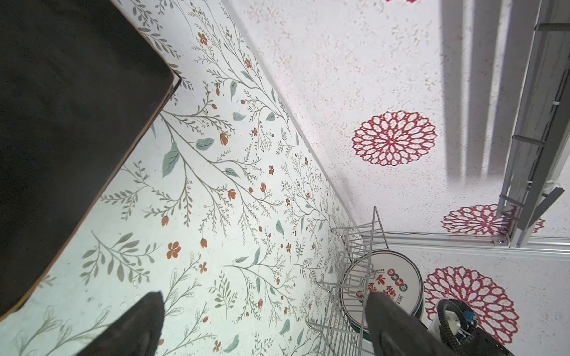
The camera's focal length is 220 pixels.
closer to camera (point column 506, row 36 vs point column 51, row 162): point column 51, row 162
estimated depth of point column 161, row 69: 189mm
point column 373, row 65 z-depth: 416mm
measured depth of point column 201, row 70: 282mm
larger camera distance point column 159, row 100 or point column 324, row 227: point column 324, row 227
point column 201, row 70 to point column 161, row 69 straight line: 101mm
